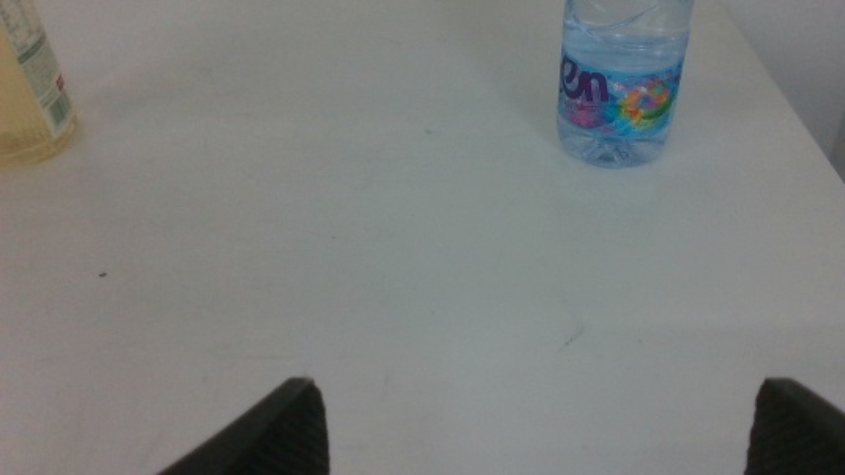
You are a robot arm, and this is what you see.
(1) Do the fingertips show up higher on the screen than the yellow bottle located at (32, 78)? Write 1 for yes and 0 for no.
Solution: 0
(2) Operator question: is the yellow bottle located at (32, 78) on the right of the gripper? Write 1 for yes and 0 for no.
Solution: 0
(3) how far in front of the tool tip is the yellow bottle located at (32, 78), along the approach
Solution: 28.1cm
